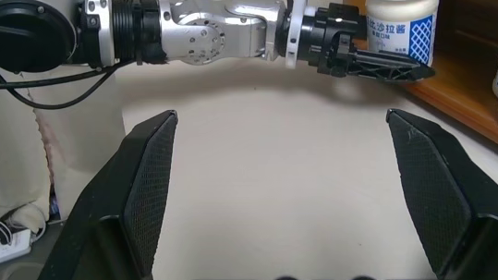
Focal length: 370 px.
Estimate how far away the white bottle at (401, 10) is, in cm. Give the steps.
Physical span ≈ 5.5 cm
Endpoints: (366, 9), (436, 11)
Span in pixels = √((436 - 366)² + (11 - 9)²) = 70 px
Depth = focal length × physical span / span in pixels = 370 × 5.5 / 70 = 29.1 cm
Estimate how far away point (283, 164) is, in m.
0.305
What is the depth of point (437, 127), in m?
0.088
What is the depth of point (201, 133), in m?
0.344
